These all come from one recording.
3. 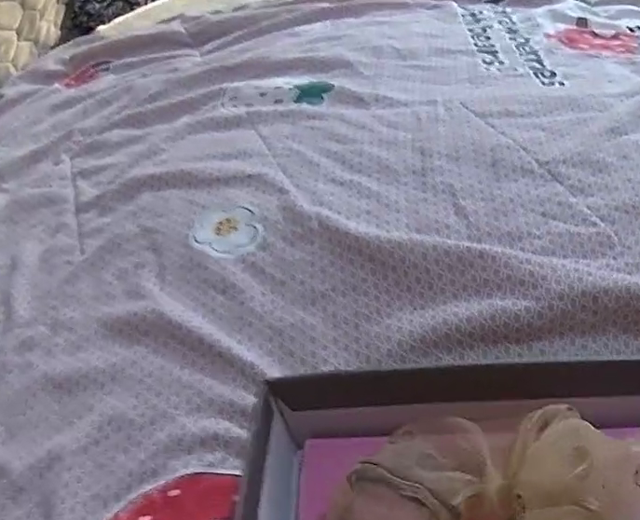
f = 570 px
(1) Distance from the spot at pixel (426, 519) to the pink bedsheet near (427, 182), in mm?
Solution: 181
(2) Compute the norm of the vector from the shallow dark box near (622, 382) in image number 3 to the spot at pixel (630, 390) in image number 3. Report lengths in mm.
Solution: 4
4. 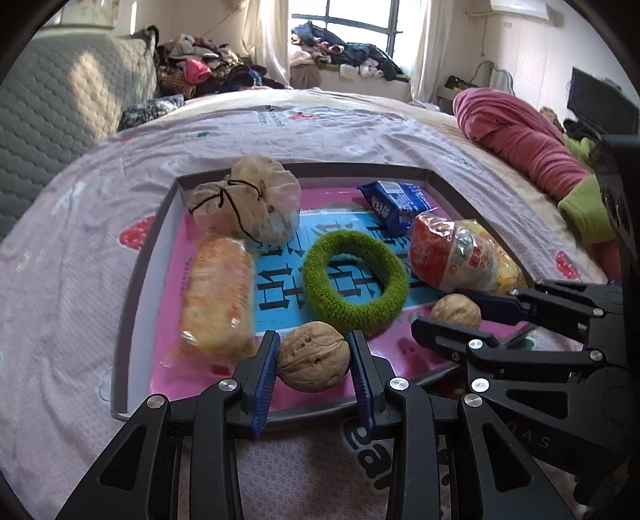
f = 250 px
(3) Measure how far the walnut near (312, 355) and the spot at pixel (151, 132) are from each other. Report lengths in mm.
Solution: 622
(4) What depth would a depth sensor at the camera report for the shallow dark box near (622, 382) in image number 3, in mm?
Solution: 163
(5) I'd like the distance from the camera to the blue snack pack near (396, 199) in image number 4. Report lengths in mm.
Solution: 214
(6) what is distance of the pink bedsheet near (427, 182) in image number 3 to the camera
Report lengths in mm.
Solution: 275
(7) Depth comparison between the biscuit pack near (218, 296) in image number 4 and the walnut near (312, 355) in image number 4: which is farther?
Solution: biscuit pack
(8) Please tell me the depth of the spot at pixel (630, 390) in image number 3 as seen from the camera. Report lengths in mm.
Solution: 163
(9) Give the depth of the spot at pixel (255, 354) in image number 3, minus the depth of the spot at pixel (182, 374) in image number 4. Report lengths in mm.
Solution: 101
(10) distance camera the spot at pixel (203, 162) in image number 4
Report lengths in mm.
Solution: 284
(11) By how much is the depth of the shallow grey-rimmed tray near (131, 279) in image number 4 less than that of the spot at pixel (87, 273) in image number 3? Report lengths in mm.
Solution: 150
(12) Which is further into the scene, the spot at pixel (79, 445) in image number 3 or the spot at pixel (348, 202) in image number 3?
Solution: spot at pixel (348, 202) in image number 3
